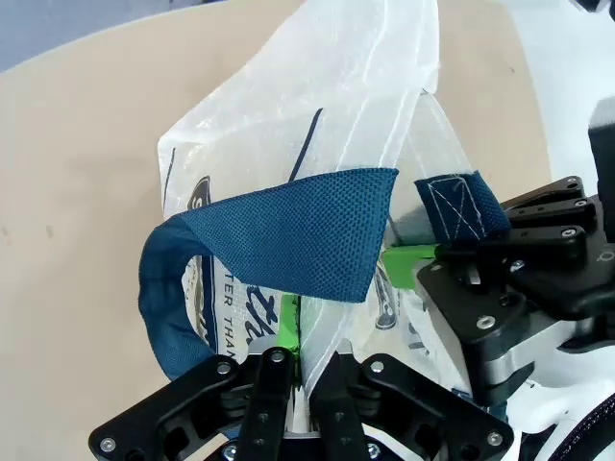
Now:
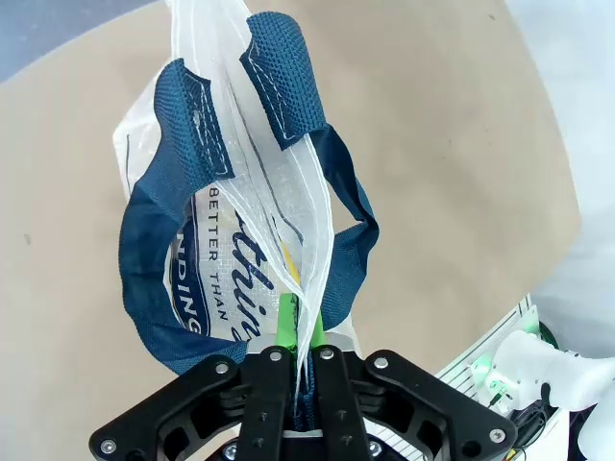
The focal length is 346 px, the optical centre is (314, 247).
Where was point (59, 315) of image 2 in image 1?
[79, 313]
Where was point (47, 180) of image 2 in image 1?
[78, 171]
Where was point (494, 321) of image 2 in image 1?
hidden
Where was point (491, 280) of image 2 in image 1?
hidden
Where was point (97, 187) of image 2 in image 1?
[134, 187]
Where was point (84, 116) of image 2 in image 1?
[125, 109]
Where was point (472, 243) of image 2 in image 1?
hidden
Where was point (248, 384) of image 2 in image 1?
on the gripper
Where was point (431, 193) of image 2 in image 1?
hidden
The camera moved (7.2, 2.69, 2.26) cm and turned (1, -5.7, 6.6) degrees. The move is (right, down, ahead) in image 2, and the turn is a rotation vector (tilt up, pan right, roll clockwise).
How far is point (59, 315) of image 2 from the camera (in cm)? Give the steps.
Match in image 1: (79, 313)
Lens distortion: too large to triangulate
Depth ≈ 30.4 cm
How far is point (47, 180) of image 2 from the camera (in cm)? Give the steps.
Match in image 1: (78, 171)
Lens distortion: too large to triangulate
Depth ≈ 29.4 cm
